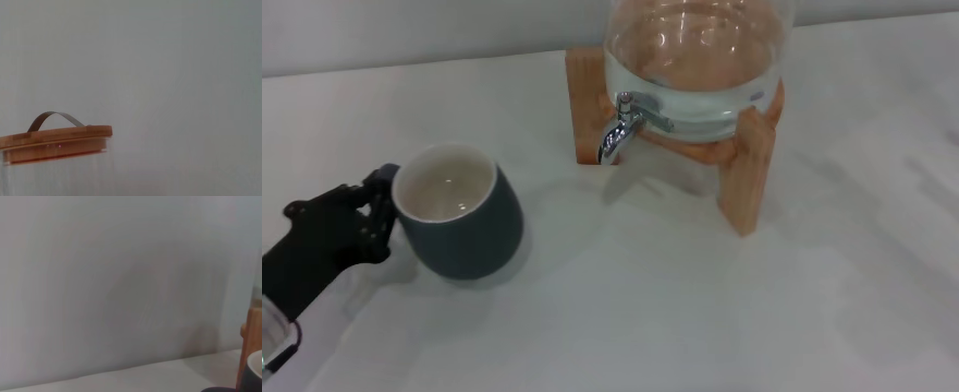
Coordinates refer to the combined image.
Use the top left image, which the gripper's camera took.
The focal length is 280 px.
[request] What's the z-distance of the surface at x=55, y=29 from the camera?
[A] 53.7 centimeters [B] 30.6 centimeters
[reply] A
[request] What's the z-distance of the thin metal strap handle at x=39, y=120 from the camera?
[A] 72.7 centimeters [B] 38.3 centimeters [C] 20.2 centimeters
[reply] B
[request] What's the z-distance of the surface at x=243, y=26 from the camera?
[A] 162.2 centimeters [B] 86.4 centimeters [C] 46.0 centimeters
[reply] C
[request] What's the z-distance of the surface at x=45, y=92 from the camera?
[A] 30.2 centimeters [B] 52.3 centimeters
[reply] B
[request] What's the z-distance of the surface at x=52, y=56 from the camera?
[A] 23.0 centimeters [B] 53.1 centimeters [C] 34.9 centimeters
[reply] B
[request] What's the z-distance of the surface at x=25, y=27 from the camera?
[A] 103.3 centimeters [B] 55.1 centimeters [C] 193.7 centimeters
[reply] B
